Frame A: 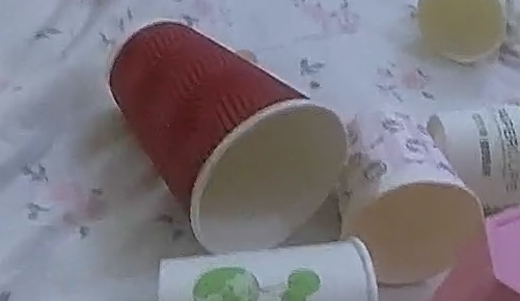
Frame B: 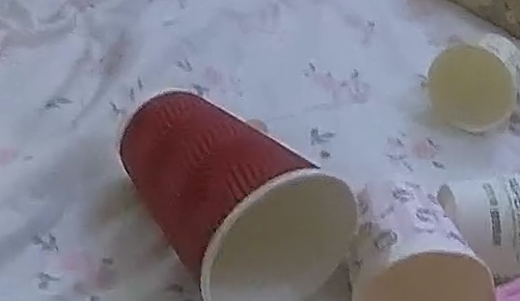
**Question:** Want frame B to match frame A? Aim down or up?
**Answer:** down

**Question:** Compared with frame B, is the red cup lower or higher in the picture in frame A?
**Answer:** higher

